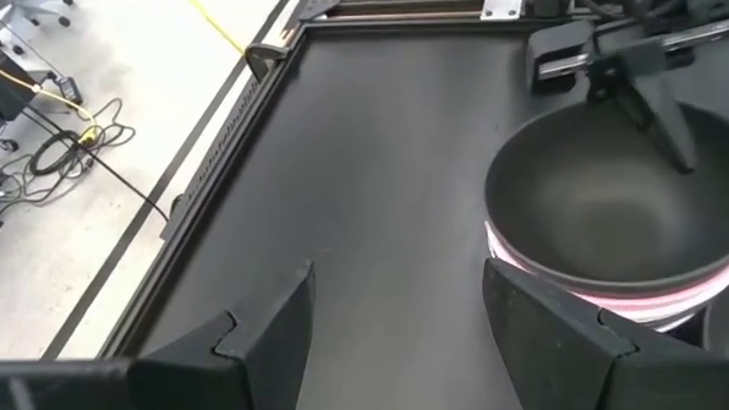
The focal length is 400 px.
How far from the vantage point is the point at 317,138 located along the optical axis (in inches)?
21.13

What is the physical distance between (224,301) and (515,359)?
1.308 feet

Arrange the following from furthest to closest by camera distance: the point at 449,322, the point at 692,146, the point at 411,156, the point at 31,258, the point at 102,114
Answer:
the point at 102,114
the point at 31,258
the point at 411,156
the point at 449,322
the point at 692,146

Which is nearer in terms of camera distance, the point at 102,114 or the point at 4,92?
the point at 4,92

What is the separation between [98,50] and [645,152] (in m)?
3.439

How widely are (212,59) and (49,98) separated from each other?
0.928m

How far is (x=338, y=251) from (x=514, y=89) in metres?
0.300

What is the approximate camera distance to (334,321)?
1.281 ft

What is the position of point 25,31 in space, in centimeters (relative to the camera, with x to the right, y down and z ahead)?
(-262.4, -134.1, 305.2)

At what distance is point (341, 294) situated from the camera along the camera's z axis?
0.404 m

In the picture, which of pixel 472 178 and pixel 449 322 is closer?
pixel 449 322

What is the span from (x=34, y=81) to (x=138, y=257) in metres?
1.318

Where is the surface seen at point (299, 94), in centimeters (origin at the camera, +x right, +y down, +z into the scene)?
(-9.9, -16.5, 59.8)

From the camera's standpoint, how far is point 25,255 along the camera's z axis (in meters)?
1.757

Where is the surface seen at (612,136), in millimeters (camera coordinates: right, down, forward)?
(175, -48, 279)

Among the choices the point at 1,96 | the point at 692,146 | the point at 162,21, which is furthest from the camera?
the point at 162,21

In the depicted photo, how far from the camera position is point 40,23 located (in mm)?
3283

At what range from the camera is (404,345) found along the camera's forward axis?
0.361m

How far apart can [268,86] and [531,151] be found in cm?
43.4

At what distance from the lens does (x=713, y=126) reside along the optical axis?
23.6 cm

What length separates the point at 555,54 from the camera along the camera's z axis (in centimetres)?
24.8

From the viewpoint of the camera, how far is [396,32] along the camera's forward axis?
62.3 cm

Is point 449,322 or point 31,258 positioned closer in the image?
point 449,322
